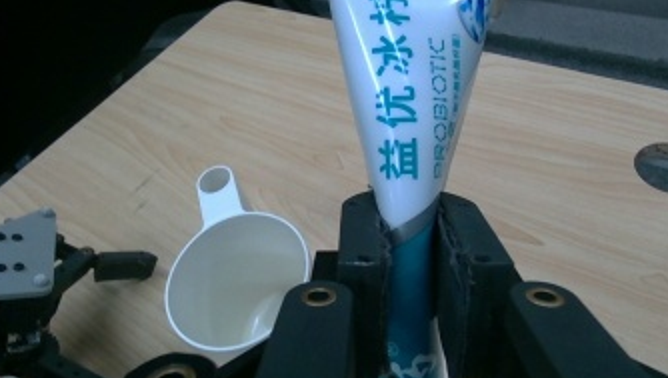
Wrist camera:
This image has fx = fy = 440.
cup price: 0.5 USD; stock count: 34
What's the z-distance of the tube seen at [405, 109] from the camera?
Looks like 8.5 cm.

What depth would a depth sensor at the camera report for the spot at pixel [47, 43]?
Depth: 124.3 cm.

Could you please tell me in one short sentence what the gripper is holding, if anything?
The gripper is holding a white and teal toothpaste tube.

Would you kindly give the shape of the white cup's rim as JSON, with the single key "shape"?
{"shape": "round"}

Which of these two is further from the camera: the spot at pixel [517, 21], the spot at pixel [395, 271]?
The spot at pixel [517, 21] is more distant.

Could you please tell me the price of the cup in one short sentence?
The cup costs 0.5 USD.

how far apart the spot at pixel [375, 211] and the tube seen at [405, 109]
Roughly 2.3 cm.

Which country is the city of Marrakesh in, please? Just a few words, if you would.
Morocco, in North Africa

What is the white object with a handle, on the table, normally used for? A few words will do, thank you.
Scooping or holding liquids

